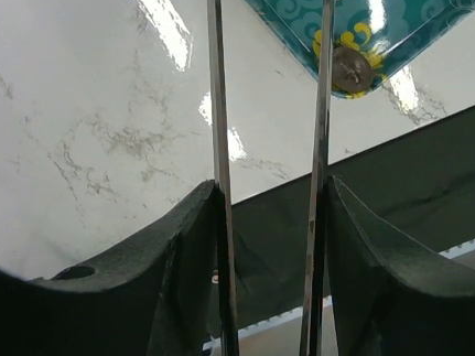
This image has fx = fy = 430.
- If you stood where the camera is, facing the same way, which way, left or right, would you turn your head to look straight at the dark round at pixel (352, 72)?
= right
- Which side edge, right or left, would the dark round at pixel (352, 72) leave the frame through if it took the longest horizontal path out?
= left
